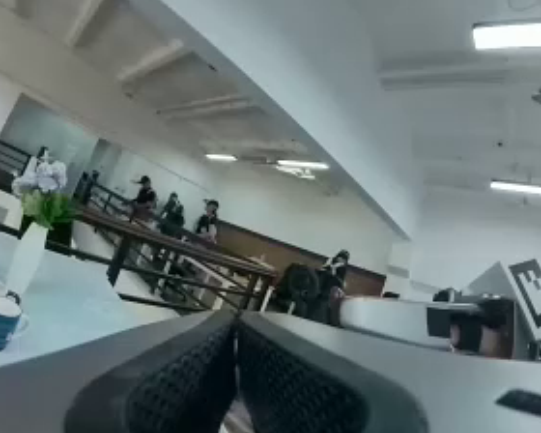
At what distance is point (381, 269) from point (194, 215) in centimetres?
358.7

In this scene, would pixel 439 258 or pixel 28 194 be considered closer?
pixel 28 194

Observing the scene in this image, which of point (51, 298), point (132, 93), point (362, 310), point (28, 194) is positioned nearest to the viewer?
point (362, 310)

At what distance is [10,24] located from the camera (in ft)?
11.034

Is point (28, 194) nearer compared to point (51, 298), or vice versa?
point (28, 194)

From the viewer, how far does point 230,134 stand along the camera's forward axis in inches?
230.60

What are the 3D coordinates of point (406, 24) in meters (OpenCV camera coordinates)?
(1.372, -1.796, 2.345)

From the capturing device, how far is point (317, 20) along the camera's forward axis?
87.56 inches

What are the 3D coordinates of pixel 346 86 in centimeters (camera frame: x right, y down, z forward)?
(79.1, -128.4, 271.5)

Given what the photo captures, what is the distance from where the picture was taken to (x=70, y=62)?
4478mm

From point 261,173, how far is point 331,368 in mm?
6175

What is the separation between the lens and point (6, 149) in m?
4.391

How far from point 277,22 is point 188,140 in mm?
4339

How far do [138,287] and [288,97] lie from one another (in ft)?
9.414

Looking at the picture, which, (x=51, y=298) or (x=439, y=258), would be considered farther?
(x=439, y=258)

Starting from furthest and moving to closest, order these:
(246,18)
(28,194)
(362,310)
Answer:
(246,18) > (28,194) > (362,310)

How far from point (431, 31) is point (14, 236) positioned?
356.4cm

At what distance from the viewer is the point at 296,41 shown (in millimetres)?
2103

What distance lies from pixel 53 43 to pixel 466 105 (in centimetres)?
696.1

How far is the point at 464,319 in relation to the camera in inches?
7.37

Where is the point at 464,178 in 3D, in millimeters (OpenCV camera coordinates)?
(3377, -555, 4642)

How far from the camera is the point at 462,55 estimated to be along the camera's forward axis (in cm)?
243.4

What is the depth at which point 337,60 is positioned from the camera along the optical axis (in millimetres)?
2534
